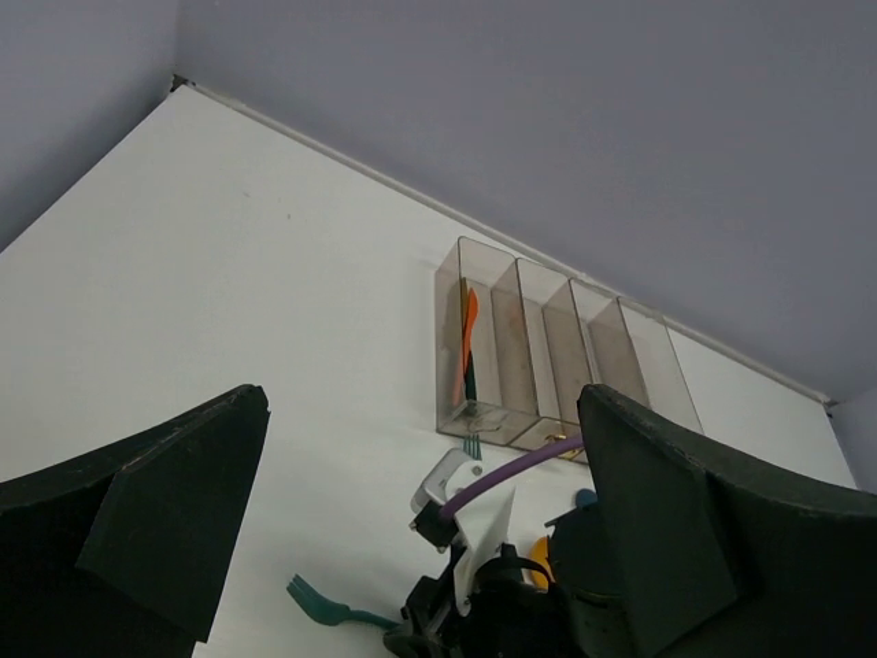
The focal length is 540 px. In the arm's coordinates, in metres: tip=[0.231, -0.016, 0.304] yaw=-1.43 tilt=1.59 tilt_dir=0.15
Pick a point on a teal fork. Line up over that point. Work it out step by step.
Teal fork: pixel (330, 613)
Going straight down, the gripper lands at: (239, 621)
Gap right in the image ≈ 0.061 m
Gap up in the image ≈ 0.011 m
Image right, in the arm's axes = (cos(yaw), sin(yaw)) = (cos(-1.43), sin(-1.43)) = (0.140, -0.990)
Image up, in the arm's axes = (-sin(yaw), cos(yaw)) = (0.990, 0.140)
Move = gap right * image right + gap up * image up = 0.061 * (0.140, -0.990) + 0.011 * (0.990, 0.140) = (0.019, -0.059) m
Goal = tip + move = (0.231, -0.016) + (0.019, -0.059) = (0.250, -0.075) m
Length of the move = sqrt(0.019^2 + (-0.059)^2) = 0.062 m
Lined up already (within 0.02 m)? 0.062 >= 0.02, so no
